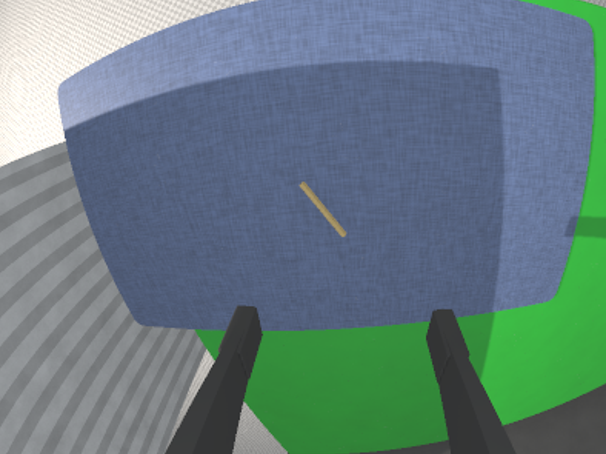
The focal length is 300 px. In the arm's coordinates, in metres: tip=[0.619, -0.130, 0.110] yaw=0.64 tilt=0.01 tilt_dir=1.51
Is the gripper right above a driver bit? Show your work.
Driver bit: at (322, 208)
Where the gripper would land: (345, 219)
Gap right in the picture ≈ -0.018 m
Gap up in the picture ≈ 0.012 m
Picture right, in the arm's axes = (cos(yaw), sin(yaw)) = (cos(0.64), sin(0.64)) = (0.802, 0.597)
Picture up, in the arm's axes = (-sin(yaw), cos(yaw)) = (-0.597, 0.802)
Move = gap right * picture right + gap up * picture up = -0.018 * (0.802, 0.597) + 0.012 * (-0.597, 0.802) = (-0.022, -0.001) m
Target = tip + move = (0.619, -0.130) + (-0.022, -0.001) = (0.597, -0.131) m
Distance to move = sqrt((-0.022)^2 + (-0.001)^2) = 0.022 m
Lined up (within 0.02 m)? 0.022 >= 0.02, so no
